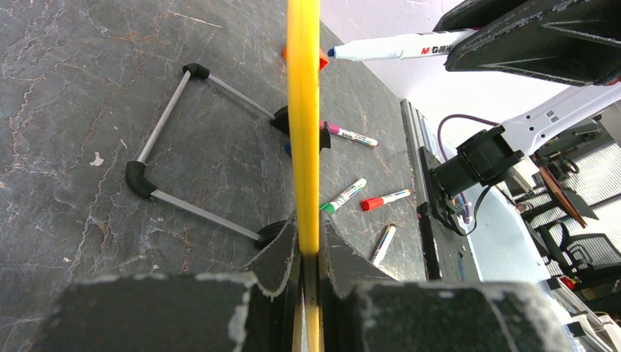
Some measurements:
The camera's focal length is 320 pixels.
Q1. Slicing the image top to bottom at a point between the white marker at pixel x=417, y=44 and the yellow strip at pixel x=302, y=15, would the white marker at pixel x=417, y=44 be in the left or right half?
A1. right

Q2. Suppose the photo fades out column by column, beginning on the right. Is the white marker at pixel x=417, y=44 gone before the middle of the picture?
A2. yes

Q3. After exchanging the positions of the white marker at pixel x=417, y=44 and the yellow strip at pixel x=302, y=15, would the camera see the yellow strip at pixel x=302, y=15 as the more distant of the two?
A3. yes

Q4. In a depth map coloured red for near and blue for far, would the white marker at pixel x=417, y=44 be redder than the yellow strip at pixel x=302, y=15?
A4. no

